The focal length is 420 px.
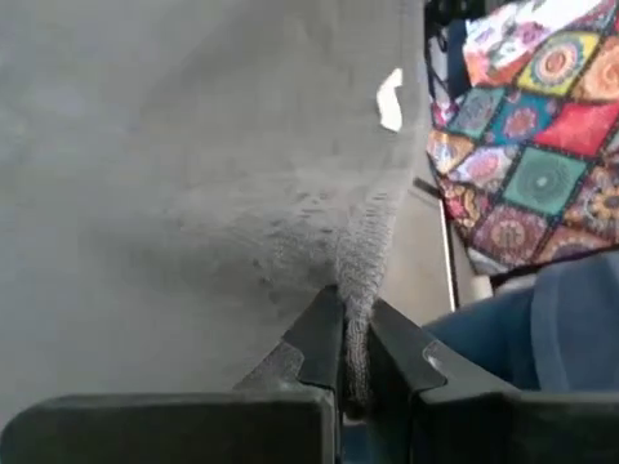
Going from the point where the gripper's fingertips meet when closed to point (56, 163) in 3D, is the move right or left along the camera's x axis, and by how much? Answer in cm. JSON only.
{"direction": "left", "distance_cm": 21.1}

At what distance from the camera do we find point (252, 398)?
0.117 ft

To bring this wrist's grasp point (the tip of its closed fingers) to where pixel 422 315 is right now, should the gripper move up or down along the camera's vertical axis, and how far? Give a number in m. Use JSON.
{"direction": "down", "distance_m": 0.372}

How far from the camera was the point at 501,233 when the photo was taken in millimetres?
2312

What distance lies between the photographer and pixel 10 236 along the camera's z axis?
11.76 inches

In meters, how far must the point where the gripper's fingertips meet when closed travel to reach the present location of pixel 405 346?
0.038

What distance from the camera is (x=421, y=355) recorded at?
6.9 centimetres

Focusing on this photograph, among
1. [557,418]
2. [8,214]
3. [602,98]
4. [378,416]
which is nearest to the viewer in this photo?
[557,418]

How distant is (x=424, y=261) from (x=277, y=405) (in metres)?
2.181

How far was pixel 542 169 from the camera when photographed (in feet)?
7.621

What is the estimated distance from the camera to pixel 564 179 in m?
2.219

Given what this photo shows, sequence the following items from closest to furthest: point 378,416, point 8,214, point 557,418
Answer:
point 557,418
point 378,416
point 8,214

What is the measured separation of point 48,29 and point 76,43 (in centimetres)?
2.5

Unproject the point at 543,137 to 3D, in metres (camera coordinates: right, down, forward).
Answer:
(1.352, -0.548, 2.407)

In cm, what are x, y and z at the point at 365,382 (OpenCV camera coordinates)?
(1.2, 3.1, 8.6)

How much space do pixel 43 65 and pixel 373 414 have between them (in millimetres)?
405

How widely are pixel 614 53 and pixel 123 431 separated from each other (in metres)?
3.011

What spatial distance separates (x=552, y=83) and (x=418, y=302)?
1.655m

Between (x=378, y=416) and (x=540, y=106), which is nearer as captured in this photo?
(x=378, y=416)

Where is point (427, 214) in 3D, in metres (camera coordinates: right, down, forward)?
(0.652, -0.096, 2.315)

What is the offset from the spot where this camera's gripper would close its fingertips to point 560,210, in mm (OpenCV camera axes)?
(1296, -131, 2056)

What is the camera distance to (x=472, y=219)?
2461 mm

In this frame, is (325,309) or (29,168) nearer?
(325,309)

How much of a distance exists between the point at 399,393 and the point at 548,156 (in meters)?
2.668

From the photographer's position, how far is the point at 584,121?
7.476 feet

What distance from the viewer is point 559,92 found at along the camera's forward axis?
8.097ft

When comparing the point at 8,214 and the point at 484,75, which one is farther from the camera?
the point at 484,75
